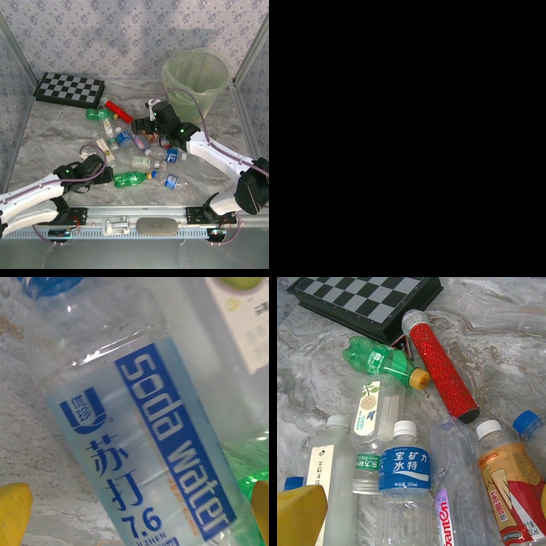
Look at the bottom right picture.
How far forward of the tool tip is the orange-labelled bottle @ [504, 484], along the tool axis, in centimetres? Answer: 9.5 cm
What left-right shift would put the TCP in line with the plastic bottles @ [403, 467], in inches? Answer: left by 1.3 in
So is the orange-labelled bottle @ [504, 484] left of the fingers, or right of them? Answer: right
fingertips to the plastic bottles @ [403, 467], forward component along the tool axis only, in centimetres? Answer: 12.4 cm
